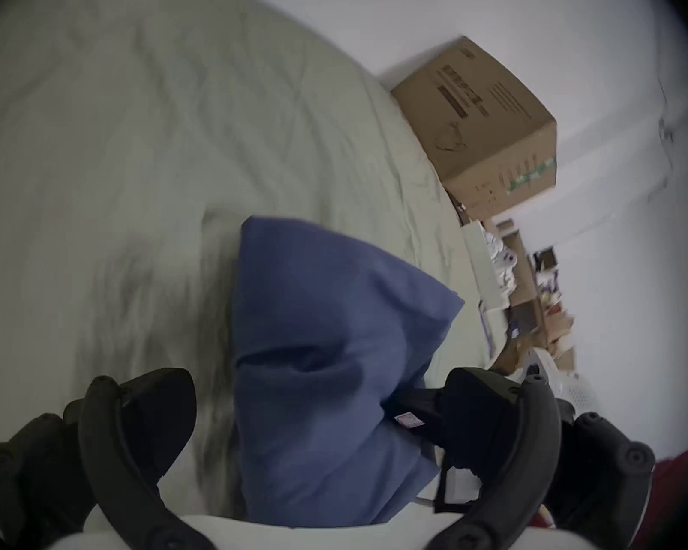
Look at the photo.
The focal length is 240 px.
Query: Quick one: depth of the point at (x=190, y=141)?
1) 2 inches
2) 3 inches
3) 5 inches
4) 7 inches
Result: 3
Query: distance from camera to the point at (x=180, y=139)?
1) 9 inches
2) 5 inches
Result: 2
Query: What is the depth value of the point at (x=485, y=198)?
1) 69 inches
2) 18 inches
3) 35 inches
Result: 3
Query: Compute the depth of the point at (x=292, y=83) in camera coordinates.
1) 14 inches
2) 10 inches
Result: 2
